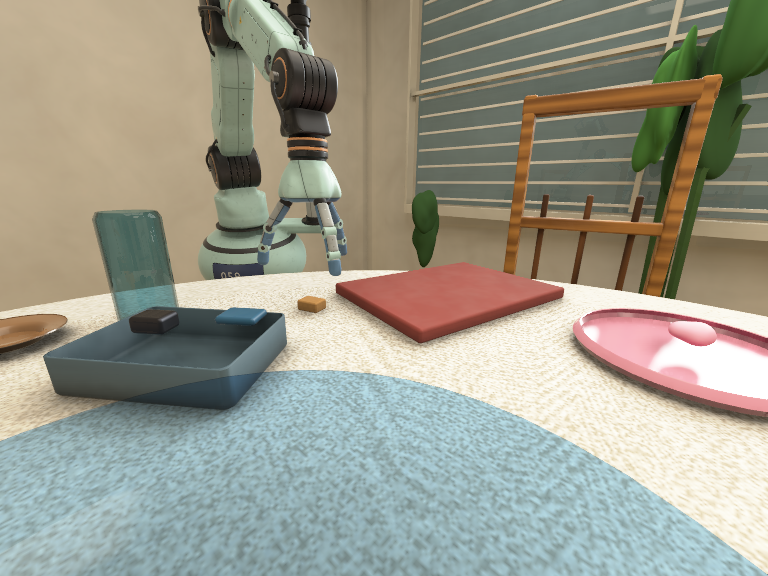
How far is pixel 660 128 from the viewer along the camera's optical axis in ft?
3.926

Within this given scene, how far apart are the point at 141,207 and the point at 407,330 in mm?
2016

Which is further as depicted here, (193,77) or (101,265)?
(193,77)

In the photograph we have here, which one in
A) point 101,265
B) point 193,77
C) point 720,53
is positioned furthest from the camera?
point 193,77

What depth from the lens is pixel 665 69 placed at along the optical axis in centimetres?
120.4

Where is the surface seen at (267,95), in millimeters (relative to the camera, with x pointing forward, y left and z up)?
(2207, 790, 1306)

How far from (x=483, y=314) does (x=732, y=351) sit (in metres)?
0.309

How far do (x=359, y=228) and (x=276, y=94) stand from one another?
2682 mm

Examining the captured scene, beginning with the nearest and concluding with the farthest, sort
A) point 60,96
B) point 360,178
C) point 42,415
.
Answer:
point 42,415 → point 60,96 → point 360,178

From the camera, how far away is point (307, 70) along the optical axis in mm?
429

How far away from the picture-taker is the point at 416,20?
2270mm

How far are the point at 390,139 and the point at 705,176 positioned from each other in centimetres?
210.0

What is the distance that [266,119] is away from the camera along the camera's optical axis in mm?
2236

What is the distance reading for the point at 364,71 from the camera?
276.5 cm

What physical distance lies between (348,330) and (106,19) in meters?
2.164

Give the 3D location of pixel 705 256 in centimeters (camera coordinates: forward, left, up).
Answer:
(163.7, -161.7, 15.8)

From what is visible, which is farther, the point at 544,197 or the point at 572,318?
the point at 544,197

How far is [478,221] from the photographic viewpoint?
7.870 feet

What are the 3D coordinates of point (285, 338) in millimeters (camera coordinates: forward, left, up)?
(420, 127, -65)

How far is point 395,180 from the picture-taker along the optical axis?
2.824 meters

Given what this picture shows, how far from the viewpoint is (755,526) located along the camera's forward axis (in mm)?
206

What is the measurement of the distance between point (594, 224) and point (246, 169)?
102.1 cm

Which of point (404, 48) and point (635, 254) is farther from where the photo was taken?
point (404, 48)
